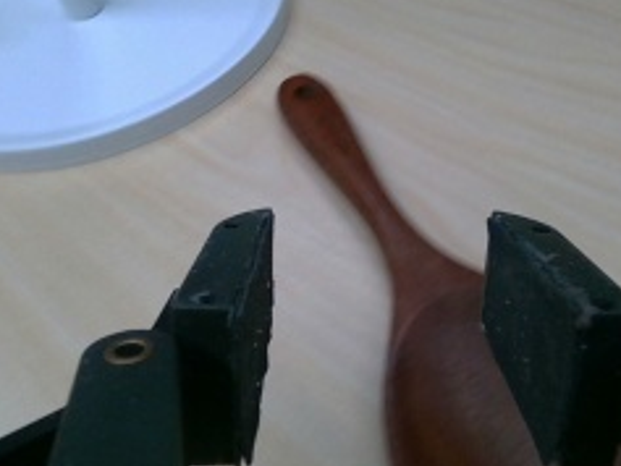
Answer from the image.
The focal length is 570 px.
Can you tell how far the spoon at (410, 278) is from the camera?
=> Roughly 17.6cm.
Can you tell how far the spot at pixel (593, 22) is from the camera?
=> Roughly 26.1cm.
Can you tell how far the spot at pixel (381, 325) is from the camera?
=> Roughly 18.0cm.
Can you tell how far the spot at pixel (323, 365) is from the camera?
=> Roughly 17.5cm.
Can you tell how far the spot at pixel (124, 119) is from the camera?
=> Roughly 23.9cm.
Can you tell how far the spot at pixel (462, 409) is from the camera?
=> Roughly 13.6cm.
